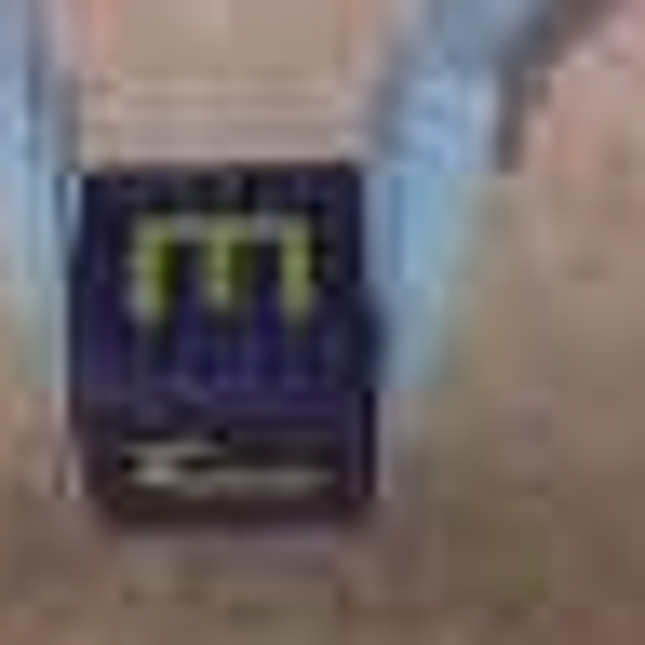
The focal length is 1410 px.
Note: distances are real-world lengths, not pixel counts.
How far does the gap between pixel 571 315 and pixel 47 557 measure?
0.099m

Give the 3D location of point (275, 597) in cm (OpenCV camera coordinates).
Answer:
(-0.7, 4.3, 22.0)

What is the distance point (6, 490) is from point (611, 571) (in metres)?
0.097

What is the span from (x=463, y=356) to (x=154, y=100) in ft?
0.258

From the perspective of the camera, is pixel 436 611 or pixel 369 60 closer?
pixel 436 611

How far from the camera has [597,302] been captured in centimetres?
25.3

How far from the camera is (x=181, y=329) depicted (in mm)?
170

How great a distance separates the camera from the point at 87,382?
0.553 ft

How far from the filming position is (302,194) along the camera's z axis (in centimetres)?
17.8

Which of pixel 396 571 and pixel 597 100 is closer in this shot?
pixel 396 571

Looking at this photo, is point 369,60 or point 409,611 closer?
point 409,611

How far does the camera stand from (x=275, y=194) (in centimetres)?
17.8

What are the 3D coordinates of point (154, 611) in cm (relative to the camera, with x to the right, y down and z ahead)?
(-2.6, 4.5, 21.9)

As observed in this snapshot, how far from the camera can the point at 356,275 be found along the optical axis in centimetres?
17.4

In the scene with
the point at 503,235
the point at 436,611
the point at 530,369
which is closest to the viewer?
the point at 436,611

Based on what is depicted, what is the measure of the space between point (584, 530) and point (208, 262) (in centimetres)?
8.4

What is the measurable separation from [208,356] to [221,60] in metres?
0.120

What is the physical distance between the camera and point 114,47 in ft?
0.915

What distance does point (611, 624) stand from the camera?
0.701ft

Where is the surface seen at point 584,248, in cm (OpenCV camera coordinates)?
(4.8, -1.4, 26.0)

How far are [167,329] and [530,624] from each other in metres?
0.080

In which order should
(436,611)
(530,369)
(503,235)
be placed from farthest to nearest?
(503,235) → (530,369) → (436,611)

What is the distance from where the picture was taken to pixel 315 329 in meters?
0.171
